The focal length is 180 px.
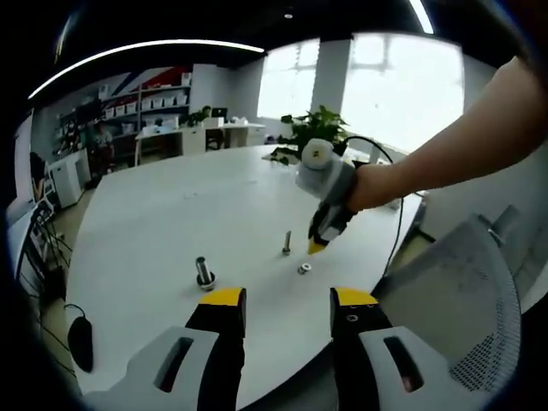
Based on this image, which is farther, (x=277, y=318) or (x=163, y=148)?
(x=163, y=148)

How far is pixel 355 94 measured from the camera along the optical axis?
7.414 feet

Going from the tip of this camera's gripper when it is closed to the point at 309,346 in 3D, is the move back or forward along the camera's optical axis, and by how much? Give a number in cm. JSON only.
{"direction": "forward", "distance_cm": 8.8}

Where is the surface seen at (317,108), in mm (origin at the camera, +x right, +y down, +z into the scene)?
(541, -1734, 2736)

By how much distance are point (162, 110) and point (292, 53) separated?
3.529m

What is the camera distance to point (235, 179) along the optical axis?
0.721 metres

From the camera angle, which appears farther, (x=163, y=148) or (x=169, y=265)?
(x=163, y=148)

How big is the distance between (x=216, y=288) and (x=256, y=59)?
17.036 feet

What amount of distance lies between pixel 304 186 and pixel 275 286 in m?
0.188

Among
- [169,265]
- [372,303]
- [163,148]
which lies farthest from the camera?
[163,148]

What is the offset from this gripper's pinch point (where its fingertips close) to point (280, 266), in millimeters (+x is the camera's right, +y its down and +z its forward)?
(-8, 65, 228)

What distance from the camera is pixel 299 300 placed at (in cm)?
28.6

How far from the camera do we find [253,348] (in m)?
0.201

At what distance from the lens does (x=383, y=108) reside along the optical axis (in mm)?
2057

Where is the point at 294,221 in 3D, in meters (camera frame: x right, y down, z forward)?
(0.023, 0.033, 0.502)

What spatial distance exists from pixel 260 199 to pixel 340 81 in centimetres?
279.6

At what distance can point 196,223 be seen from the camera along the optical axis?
0.432 m

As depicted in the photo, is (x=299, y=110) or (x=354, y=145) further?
(x=299, y=110)

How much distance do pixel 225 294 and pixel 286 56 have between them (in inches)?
173.16

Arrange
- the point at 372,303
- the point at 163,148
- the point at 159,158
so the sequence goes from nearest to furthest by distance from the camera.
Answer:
the point at 372,303 → the point at 159,158 → the point at 163,148

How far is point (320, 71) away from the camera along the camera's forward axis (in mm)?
2429

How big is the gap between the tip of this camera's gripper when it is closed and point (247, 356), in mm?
175

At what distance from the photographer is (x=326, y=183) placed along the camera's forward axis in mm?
228

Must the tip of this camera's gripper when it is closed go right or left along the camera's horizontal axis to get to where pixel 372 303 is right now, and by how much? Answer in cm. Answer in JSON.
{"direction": "right", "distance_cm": 5.0}

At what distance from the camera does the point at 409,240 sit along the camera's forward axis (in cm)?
182.1

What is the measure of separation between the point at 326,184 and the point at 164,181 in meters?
0.692

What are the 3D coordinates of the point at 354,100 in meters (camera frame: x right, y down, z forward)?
(1.077, -1.693, 2.307)
